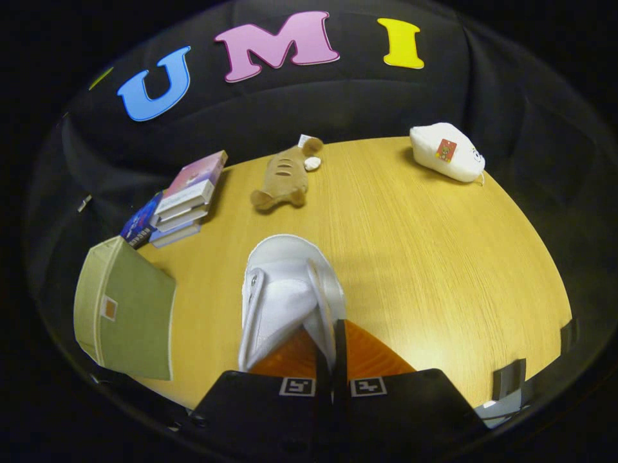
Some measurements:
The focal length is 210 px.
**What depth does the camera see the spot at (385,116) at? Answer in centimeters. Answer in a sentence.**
The distance from the camera to the spot at (385,116) is 58.5 cm.

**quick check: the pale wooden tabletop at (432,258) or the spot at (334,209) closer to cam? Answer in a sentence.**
Comparing the pale wooden tabletop at (432,258) and the spot at (334,209), the smaller distance from the camera belongs to the pale wooden tabletop at (432,258).

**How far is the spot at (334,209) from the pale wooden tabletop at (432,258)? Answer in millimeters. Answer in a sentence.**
The straight-line distance between the spot at (334,209) and the pale wooden tabletop at (432,258) is 216 mm.

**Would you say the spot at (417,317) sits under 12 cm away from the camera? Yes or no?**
no

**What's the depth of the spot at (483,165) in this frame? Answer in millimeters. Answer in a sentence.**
The range from the camera to the spot at (483,165) is 327 mm.

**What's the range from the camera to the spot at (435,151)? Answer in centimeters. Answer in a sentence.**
In camera coordinates, the spot at (435,151) has a depth of 36.1 cm.

